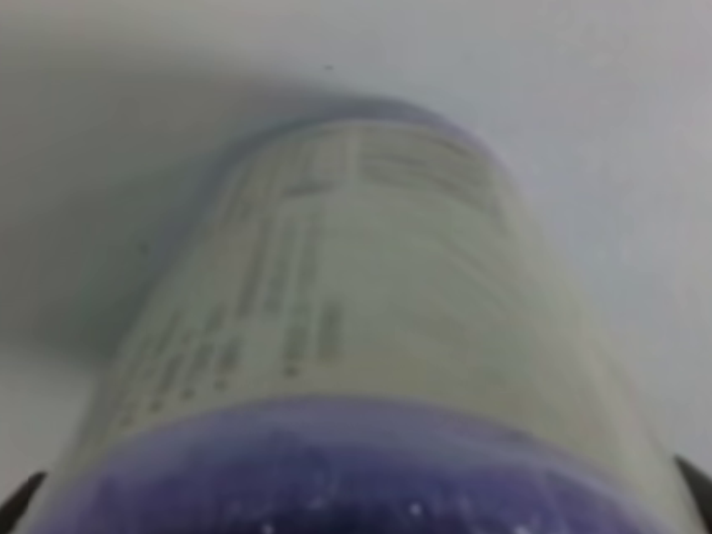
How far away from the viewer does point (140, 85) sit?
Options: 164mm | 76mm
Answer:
164mm
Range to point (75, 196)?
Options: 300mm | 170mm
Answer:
170mm
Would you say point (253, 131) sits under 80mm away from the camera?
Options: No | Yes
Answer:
No
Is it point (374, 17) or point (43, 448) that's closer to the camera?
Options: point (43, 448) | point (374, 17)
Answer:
point (374, 17)
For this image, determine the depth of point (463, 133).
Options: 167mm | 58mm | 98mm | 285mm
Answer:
167mm
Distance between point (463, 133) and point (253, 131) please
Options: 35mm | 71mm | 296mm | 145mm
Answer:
35mm
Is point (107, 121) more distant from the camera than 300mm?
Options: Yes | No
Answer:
No
